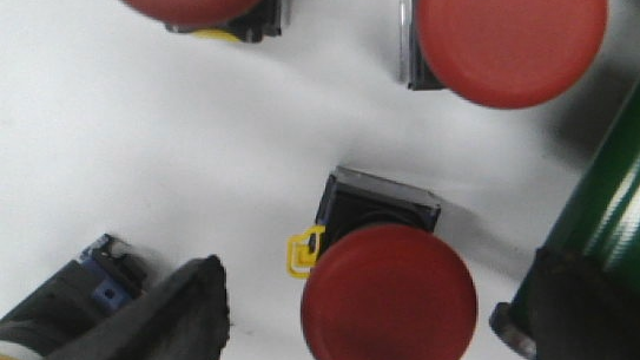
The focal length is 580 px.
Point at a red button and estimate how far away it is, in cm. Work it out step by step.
Location: (512, 8)
Edge pixels: (417, 11), (606, 11)
Apparent size = 606 - 417 = 189 px
Real size: about 3.8 cm
Distance from the camera = focal length * real size / apparent size = 580 * 3.8 / 189 = 11.7 cm
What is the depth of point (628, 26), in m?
0.19
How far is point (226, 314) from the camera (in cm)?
12.6
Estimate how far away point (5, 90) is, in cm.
18.2
